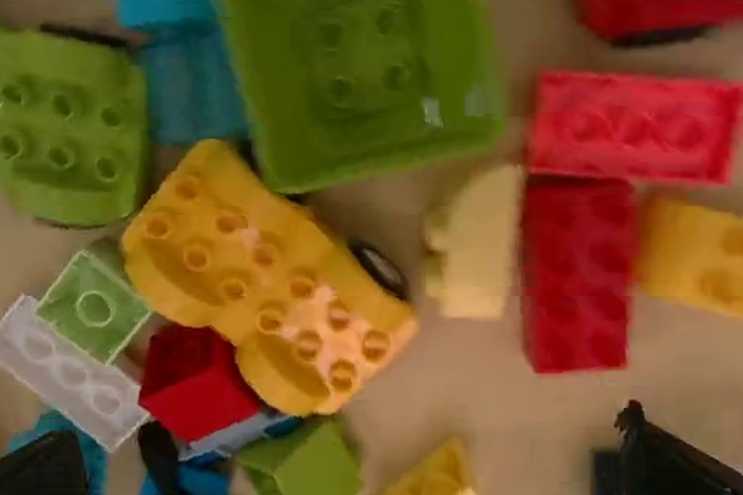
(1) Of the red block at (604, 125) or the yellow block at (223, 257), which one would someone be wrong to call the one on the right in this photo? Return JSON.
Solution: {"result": "the yellow block"}
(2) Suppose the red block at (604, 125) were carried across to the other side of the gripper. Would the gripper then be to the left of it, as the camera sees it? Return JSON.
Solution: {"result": "no"}
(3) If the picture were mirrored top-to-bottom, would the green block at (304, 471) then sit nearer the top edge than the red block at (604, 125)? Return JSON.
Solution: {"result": "yes"}
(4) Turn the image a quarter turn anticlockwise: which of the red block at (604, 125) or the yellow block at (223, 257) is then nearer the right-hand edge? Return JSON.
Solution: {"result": "the yellow block"}
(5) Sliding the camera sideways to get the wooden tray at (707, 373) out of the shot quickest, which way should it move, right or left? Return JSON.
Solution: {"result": "left"}
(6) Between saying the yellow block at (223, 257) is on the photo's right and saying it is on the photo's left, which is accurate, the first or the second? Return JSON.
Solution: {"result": "the second"}
